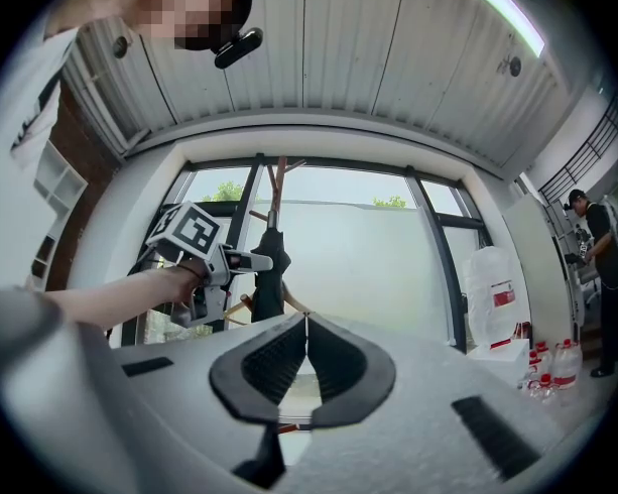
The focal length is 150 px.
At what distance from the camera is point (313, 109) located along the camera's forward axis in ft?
3.81

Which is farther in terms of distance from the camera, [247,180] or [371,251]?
[247,180]

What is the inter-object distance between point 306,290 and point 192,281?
2.835 ft

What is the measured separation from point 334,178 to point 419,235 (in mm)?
969

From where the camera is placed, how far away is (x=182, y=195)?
4.351 feet

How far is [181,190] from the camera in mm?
1317

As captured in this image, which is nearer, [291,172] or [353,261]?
[353,261]

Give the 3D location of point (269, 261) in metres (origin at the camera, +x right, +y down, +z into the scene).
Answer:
(-0.076, 0.029, 0.289)

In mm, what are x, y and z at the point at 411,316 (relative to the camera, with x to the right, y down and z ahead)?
(720, 492, 909)

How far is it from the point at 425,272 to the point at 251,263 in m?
1.30

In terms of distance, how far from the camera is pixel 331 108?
118.5 cm

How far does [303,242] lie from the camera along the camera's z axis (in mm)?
1118

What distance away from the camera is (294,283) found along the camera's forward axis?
99.8 cm

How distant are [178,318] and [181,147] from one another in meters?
2.07

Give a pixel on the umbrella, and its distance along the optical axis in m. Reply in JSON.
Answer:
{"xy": [268, 277], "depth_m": 0.315}

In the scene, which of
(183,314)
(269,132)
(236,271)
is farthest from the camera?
(269,132)

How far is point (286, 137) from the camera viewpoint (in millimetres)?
1247

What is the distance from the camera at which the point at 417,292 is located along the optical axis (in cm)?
97.3
